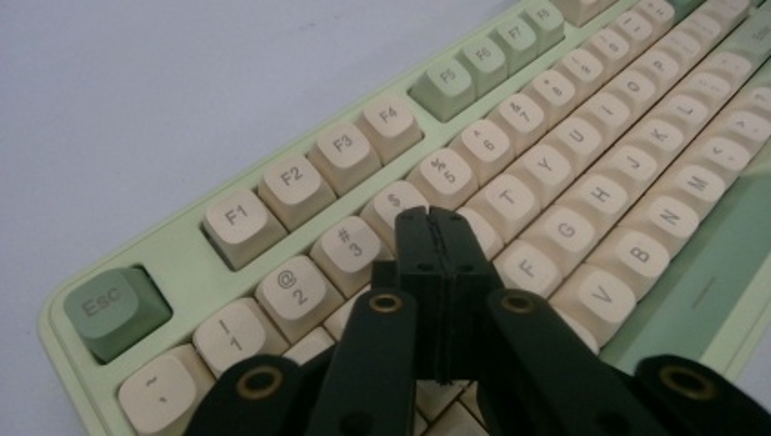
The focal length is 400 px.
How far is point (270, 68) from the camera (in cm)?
19.9
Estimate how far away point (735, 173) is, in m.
0.132
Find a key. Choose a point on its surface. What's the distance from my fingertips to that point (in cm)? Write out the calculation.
Where the fingertips would meet: at (419, 244), depth ≈ 11.4 cm
Key: at (244, 231), depth ≈ 10.9 cm
Forward = object depth − fingertip depth = 10.9 − 11.4 = -0.5 cm
Right of the fingertips ≈ -4.8 cm
Down from the fingertips ≈ -0.4 cm
Total distance = √(forward² + right² + down²) = √((-0.5)² + (-4.8)² + (-0.4)²) = 4.8 cm
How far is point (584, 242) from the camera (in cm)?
11.6
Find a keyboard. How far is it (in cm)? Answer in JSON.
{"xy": [577, 129], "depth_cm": 13.7}
